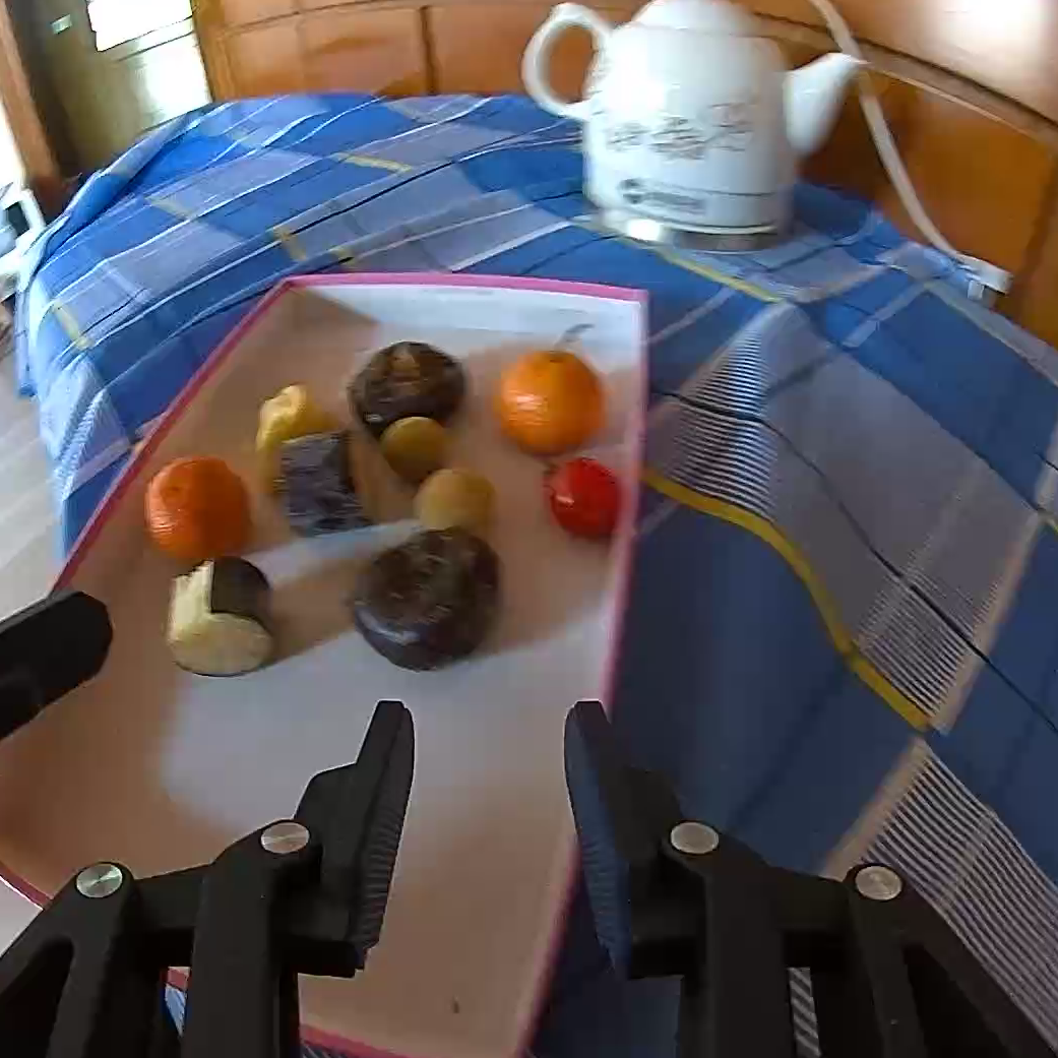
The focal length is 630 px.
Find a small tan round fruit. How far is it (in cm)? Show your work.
Position in the image: (452, 496)
Edge pixels: (415, 496), (494, 503)
Apparent span = √((494 - 415)² + (503 - 496)²) = 79 px
Actual span ≈ 2.7 cm
Distance = focal length · actual span / apparent span = 630 · 2.7 / 79 = 21.5 cm
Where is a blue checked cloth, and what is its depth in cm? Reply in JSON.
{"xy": [944, 624], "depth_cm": 19.0}
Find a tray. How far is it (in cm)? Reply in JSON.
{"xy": [153, 766], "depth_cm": 17.3}
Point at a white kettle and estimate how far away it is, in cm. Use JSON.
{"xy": [695, 115], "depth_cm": 28.8}
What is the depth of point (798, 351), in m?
0.269
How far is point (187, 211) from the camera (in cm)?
50.0
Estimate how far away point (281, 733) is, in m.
0.179
